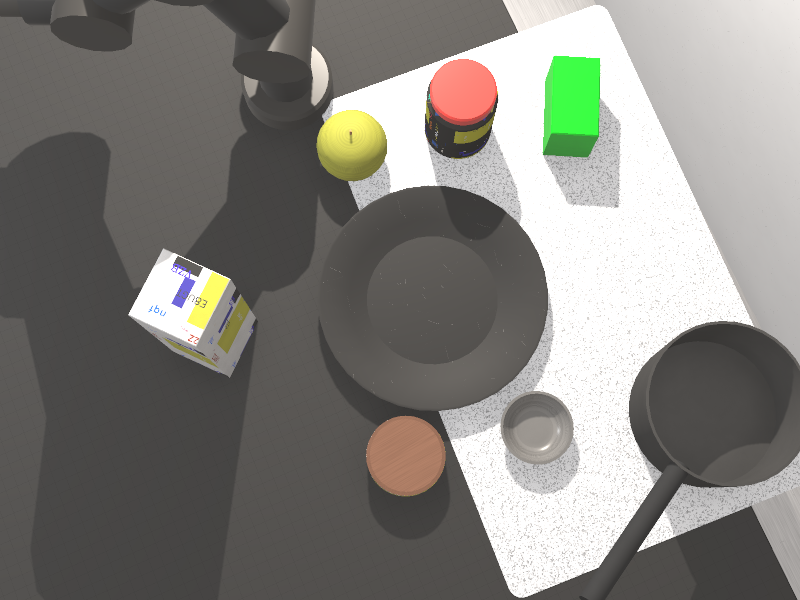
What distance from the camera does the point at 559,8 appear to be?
1.97 meters

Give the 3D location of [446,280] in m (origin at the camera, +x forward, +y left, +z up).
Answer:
(1.223, -0.053, 0.022)

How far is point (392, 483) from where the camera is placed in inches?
45.08

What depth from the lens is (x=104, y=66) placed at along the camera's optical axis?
1279 mm

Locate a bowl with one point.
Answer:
[537,427]

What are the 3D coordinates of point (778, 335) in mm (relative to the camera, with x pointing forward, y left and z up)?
(1793, -629, -59)

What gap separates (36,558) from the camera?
1161mm

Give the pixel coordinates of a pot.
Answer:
(707,423)

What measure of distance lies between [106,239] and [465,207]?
0.41 meters

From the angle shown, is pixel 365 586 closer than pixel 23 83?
Yes

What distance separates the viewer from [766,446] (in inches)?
46.67

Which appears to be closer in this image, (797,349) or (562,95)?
(562,95)

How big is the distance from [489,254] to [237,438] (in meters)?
0.35

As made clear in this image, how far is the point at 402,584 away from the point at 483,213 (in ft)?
1.37

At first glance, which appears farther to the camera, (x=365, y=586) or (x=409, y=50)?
(x=409, y=50)

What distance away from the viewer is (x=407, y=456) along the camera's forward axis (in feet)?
3.78

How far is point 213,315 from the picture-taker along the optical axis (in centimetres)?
100.9

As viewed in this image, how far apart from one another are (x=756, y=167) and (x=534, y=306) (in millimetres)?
607

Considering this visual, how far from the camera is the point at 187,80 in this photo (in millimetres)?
1276
